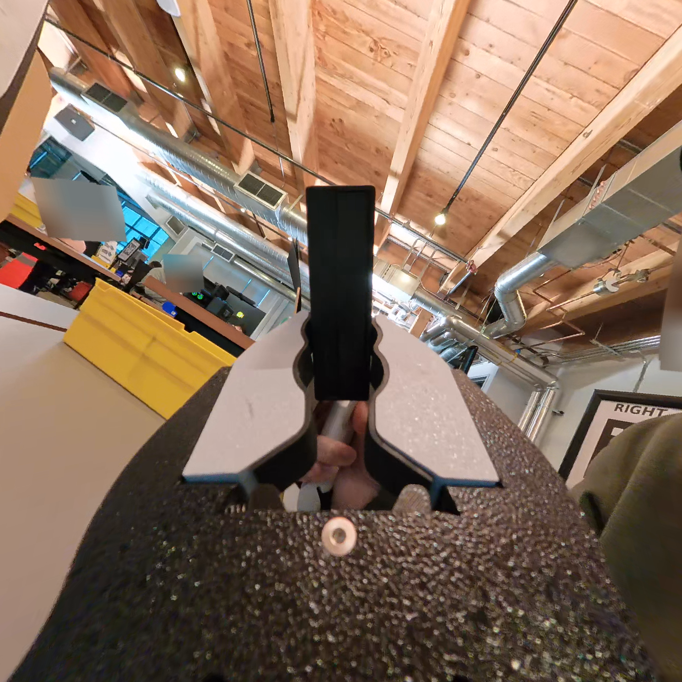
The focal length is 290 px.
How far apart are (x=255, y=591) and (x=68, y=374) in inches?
16.52

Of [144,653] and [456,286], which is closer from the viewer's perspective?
[144,653]

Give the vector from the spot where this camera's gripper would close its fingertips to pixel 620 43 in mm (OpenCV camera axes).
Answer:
(1624, -1720, 1521)

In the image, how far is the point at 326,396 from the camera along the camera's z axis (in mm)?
127

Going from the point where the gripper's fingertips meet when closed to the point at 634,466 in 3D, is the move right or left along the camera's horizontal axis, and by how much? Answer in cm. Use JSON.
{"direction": "right", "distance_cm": 29.3}

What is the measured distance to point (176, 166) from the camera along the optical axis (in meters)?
4.373

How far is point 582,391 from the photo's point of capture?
3.336 m

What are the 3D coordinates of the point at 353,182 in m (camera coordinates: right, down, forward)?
(0.170, -2.142, 3.856)

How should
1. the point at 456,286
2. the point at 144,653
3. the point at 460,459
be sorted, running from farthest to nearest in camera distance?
the point at 456,286 → the point at 460,459 → the point at 144,653

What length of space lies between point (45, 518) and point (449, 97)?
3266 mm

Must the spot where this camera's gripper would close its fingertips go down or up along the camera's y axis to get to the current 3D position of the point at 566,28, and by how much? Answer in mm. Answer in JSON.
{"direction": "up", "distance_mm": 1878}

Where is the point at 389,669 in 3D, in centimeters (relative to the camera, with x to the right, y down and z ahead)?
(0.6, 4.2, 3.7)

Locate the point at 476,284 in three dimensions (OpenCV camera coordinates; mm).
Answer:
(2006, -836, 4225)

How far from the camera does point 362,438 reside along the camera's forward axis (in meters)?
0.224

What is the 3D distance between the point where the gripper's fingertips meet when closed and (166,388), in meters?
0.338

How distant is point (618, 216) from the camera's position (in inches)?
66.48

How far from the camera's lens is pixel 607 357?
10.673 ft

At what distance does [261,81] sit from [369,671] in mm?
4544

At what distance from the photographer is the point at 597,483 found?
1.011ft

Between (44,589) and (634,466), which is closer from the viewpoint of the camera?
(44,589)

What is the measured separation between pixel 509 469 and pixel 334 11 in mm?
3510

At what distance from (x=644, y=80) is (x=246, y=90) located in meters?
3.808

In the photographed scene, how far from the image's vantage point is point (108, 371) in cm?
39.7

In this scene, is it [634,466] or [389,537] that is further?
[634,466]

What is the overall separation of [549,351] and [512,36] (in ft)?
10.780

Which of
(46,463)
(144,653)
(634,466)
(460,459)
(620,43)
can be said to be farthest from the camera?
(620,43)

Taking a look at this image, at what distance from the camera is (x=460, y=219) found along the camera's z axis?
3418mm
